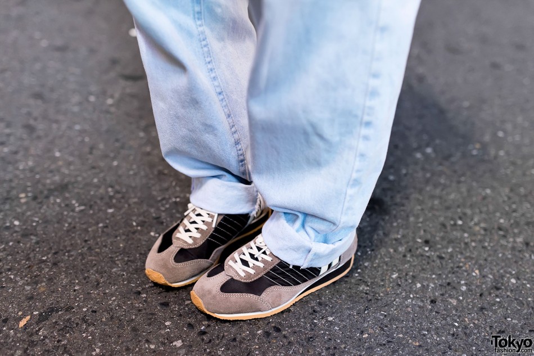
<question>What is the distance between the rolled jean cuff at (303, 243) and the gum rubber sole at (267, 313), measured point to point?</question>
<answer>approximately 12.6 cm</answer>
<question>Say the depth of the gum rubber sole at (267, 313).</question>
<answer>approximately 107.4 cm</answer>
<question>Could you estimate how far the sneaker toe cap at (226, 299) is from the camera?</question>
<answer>approximately 105.3 cm</answer>
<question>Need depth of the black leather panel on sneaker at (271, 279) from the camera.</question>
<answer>approximately 107.1 cm</answer>
